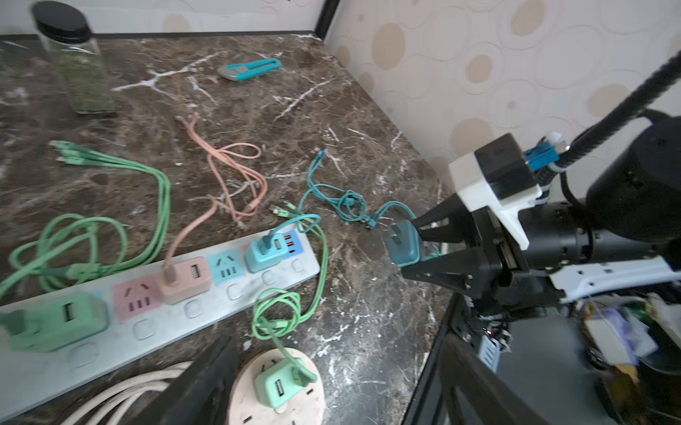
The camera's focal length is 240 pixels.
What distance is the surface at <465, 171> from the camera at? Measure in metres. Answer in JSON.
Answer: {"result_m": 0.177}
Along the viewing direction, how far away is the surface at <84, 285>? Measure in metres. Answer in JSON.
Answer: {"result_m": 0.221}
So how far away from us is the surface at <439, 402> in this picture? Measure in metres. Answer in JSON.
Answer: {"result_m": 0.364}
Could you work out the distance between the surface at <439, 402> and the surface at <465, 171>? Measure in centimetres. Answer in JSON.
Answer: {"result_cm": 36.0}
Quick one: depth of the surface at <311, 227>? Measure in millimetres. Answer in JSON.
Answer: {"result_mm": 399}
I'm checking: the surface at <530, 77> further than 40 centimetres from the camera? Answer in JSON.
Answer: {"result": true}
